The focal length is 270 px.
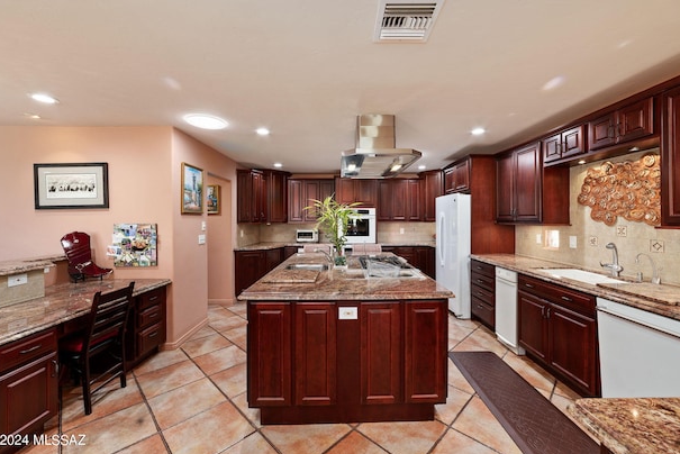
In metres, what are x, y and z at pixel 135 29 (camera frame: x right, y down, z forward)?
(-1.09, -1.06, 1.45)

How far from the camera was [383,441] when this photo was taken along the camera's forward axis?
177cm

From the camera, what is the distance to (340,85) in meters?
2.01

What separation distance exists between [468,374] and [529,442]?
30.8 inches

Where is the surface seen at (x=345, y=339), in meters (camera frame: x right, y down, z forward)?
(0.04, 0.79, 1.91)

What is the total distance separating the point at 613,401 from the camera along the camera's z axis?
28.7 inches

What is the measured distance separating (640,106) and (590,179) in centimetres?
93

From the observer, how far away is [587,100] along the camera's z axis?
7.30 ft

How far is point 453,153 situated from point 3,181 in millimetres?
5474

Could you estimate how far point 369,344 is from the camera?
191cm

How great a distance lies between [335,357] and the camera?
1.90 metres

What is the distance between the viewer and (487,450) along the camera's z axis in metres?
1.66

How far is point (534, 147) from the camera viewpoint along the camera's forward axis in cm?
302

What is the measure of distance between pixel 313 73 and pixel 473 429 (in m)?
2.68

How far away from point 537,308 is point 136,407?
353 centimetres

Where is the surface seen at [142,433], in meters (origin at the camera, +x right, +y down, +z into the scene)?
(-1.32, 1.37, 1.86)

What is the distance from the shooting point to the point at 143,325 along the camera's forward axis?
8.79 ft

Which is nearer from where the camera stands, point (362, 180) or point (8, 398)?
point (8, 398)

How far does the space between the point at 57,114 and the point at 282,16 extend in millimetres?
2666

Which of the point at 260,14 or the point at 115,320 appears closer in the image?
the point at 260,14

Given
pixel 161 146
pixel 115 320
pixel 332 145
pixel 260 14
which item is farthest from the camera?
pixel 332 145

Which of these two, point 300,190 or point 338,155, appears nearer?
point 338,155

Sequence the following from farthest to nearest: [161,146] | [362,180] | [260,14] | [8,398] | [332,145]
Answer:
[362,180]
[332,145]
[161,146]
[8,398]
[260,14]
